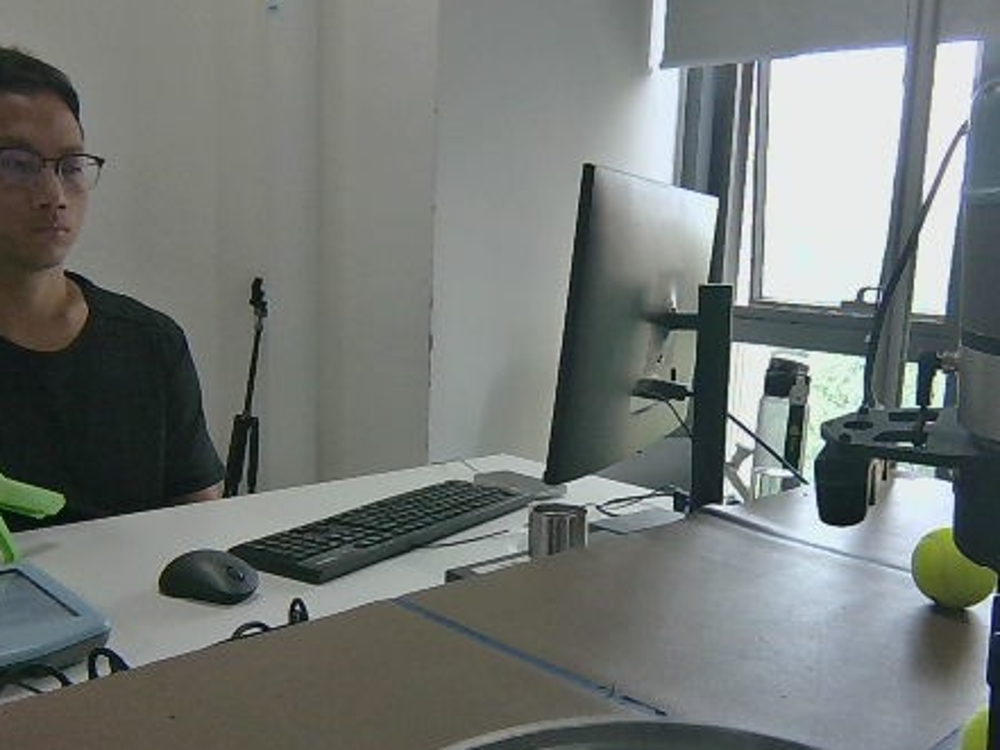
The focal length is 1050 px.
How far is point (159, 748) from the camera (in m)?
0.560
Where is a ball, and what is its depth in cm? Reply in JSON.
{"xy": [948, 578], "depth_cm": 82.8}
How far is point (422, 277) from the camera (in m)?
2.390
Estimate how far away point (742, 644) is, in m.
0.749
